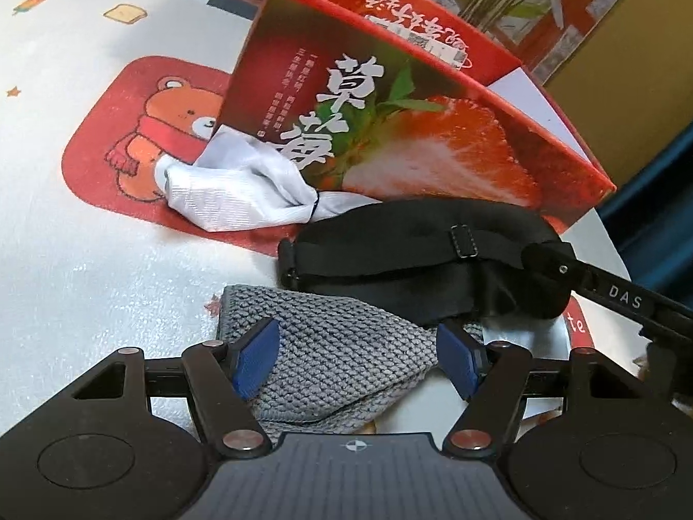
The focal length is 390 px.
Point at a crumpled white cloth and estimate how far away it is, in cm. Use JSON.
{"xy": [240, 190], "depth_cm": 19.9}
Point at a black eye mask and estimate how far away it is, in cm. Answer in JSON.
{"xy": [416, 258], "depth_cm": 22.2}
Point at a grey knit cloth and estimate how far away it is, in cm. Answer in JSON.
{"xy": [333, 351], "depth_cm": 16.4}
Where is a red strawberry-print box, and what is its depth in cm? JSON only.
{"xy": [405, 113], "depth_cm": 21.5}
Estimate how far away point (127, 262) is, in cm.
17.2
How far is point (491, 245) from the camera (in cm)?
23.2
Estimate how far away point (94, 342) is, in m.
0.14
